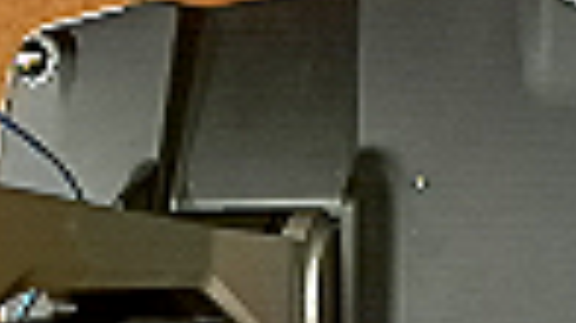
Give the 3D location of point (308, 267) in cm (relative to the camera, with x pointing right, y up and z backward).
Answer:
(1.3, -6.6, -32.7)

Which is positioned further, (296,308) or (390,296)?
(390,296)

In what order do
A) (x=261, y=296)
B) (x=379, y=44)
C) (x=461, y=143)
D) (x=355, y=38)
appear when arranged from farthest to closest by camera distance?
1. (x=355, y=38)
2. (x=379, y=44)
3. (x=461, y=143)
4. (x=261, y=296)

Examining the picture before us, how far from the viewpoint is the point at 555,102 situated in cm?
39.2

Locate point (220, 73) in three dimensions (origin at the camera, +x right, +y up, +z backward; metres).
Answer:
(-0.069, 0.089, -0.546)

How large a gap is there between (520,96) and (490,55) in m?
0.040

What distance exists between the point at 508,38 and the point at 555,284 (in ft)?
0.612

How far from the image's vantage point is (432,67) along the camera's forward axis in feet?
1.411

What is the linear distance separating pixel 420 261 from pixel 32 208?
29.3cm

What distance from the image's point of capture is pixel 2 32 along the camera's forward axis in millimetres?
1042

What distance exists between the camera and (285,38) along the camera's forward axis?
533 mm

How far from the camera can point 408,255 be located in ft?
1.281

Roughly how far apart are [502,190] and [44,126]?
453 mm

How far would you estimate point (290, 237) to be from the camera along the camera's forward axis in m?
0.323

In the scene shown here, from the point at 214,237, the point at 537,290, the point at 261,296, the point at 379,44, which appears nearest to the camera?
the point at 214,237

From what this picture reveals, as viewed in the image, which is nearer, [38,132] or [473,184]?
[473,184]

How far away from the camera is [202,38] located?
0.563m

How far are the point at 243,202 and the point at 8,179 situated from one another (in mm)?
270

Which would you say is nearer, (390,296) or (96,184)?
(390,296)

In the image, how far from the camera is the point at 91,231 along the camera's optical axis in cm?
18.3

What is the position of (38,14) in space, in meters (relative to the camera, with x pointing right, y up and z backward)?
(-0.477, 0.280, -1.019)

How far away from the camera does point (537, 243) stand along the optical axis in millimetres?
369

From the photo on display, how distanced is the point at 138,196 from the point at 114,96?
0.120m
